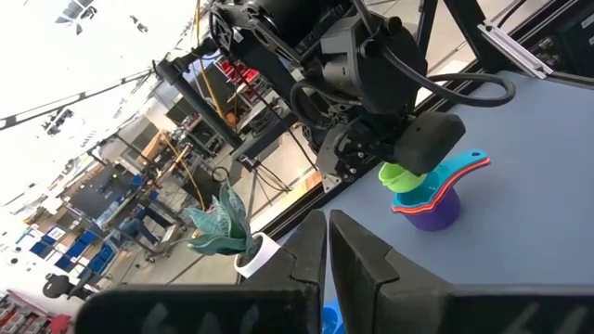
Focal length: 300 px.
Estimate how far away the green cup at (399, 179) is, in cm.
40.0
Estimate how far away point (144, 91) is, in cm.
450.3
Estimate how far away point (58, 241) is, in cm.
449.1
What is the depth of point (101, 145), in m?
4.419
